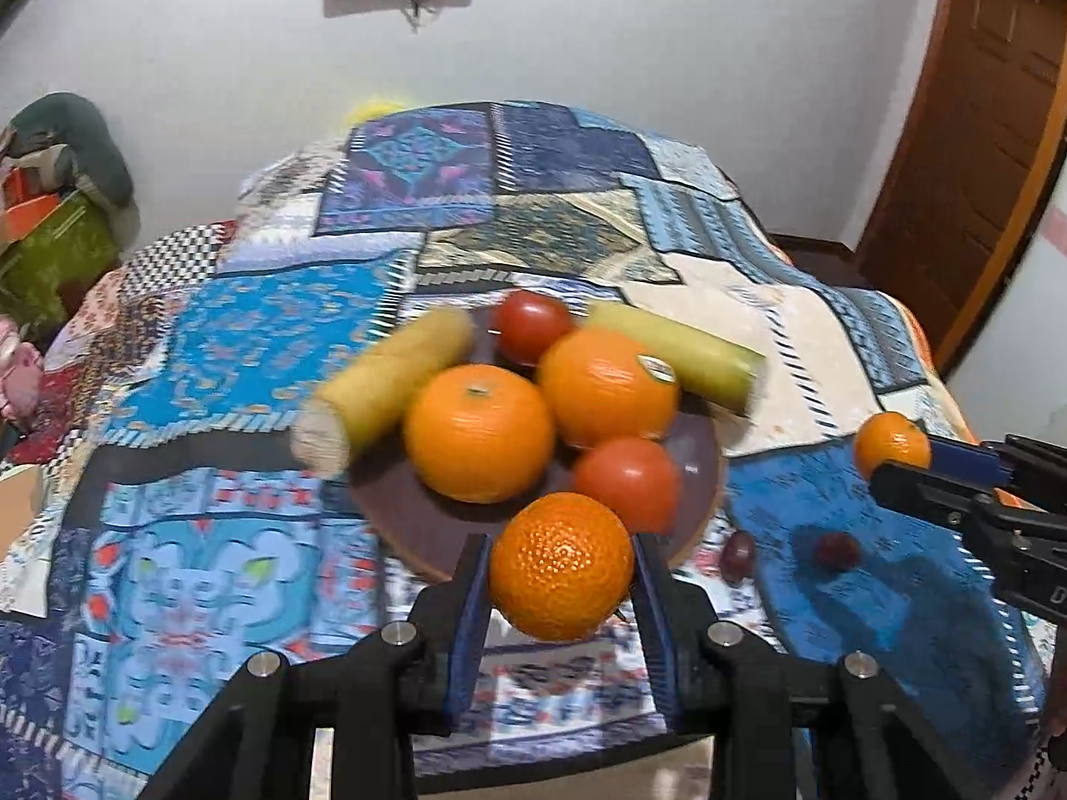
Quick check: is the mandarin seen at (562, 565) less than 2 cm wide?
Nope.
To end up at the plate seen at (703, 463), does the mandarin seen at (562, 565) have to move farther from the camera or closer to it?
Farther.
